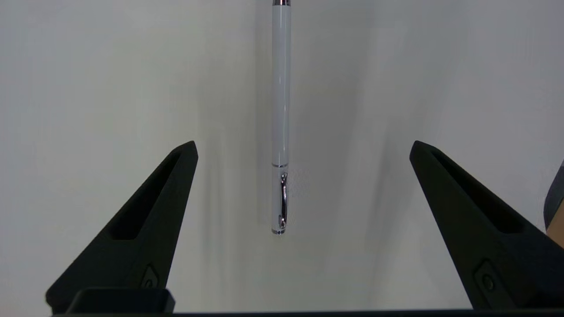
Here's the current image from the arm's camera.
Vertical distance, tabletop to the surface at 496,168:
0.0 cm
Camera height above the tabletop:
15.9 cm
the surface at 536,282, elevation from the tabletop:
11.5 cm
